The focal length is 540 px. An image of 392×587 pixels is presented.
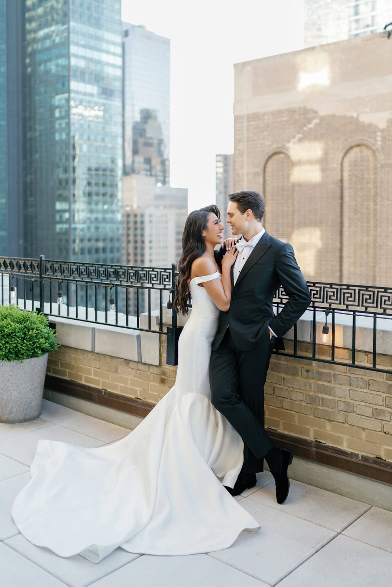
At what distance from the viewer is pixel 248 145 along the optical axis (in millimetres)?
29281

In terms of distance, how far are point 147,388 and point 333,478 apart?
1759 mm

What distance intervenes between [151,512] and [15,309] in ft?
8.86

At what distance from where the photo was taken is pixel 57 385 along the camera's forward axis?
212 inches

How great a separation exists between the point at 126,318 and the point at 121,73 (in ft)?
266

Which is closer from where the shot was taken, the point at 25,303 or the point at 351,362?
the point at 351,362

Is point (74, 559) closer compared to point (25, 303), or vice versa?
point (74, 559)

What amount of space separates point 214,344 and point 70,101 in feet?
223

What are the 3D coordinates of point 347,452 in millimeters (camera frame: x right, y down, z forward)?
(962, 1012, 3430)

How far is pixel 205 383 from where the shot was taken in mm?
3506

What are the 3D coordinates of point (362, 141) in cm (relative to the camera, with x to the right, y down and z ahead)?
(828, -762, 2694)

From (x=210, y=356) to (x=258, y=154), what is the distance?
26.8 m

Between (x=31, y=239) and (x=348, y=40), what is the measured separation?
41996 mm

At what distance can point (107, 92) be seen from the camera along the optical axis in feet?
248

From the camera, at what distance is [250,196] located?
10.9 feet

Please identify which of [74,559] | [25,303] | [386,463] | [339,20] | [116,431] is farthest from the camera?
[339,20]

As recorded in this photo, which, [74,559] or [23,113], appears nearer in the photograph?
[74,559]

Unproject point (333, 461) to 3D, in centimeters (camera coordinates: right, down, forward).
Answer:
(88, 109, 348)

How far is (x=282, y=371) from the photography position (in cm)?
373

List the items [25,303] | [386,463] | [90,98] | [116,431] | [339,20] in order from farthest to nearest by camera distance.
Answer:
[90,98] → [339,20] → [25,303] → [116,431] → [386,463]

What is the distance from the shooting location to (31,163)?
205ft

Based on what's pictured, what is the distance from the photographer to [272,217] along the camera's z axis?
96.0ft

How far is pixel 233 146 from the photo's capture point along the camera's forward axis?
3003cm
